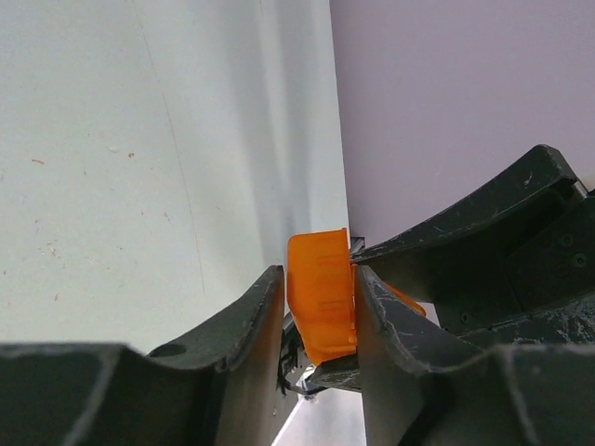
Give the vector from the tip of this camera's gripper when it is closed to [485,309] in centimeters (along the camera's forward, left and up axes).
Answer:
(3.3, -8.0, -2.2)

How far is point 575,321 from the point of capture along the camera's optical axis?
12.9 cm

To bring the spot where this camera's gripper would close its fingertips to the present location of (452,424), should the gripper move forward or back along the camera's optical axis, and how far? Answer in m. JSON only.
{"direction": "back", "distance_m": 0.108}

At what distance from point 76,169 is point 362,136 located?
60.0 centimetres

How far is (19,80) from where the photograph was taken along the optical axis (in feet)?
0.781

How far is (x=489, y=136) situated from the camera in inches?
26.99

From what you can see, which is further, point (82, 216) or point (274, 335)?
point (82, 216)

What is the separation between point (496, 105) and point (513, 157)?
0.096 metres

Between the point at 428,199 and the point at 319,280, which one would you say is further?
the point at 428,199

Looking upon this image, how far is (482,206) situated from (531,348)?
15.2cm

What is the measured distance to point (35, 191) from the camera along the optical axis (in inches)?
9.71

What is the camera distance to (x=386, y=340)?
79 mm

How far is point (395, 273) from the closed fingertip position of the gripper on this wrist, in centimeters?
5.4

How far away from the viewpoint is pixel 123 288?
0.303 metres

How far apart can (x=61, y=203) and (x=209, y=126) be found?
0.166 metres

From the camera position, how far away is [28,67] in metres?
0.242

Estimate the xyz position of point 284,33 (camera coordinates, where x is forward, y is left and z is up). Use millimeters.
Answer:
(532, 17, 251)

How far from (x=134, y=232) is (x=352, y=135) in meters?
0.566

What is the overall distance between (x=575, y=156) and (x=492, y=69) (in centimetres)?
20.3

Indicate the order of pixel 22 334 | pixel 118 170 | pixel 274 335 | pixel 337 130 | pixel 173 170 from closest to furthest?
pixel 274 335 → pixel 22 334 → pixel 118 170 → pixel 173 170 → pixel 337 130

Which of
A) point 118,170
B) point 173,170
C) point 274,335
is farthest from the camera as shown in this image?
point 173,170

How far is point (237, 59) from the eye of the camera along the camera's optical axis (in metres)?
0.435

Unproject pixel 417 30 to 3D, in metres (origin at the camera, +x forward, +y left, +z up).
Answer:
(0.686, -0.212, 0.339)

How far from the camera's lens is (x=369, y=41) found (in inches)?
28.61

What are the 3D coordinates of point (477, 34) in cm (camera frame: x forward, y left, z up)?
(64.8, -30.3, 31.6)

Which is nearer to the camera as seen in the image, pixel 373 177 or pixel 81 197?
pixel 81 197

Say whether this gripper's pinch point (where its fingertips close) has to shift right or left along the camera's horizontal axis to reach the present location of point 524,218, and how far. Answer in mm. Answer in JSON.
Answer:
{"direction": "right", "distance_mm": 89}
